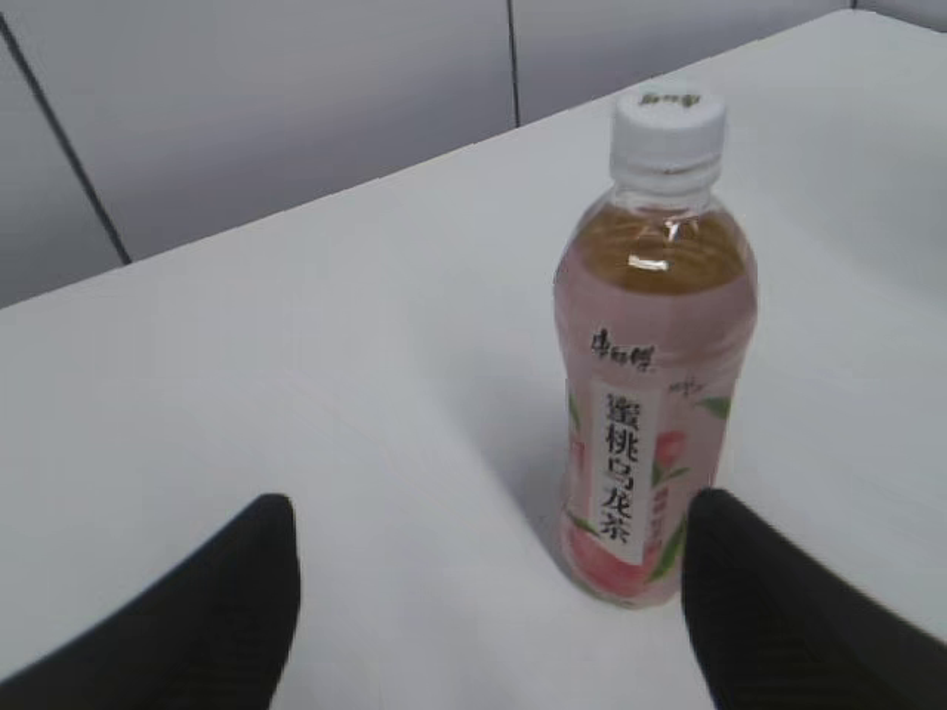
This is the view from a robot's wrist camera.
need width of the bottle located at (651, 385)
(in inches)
2.3 inches

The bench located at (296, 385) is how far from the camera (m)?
0.431 meters

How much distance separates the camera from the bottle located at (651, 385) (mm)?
220 millimeters

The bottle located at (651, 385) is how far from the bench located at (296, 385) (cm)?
26.4 centimeters

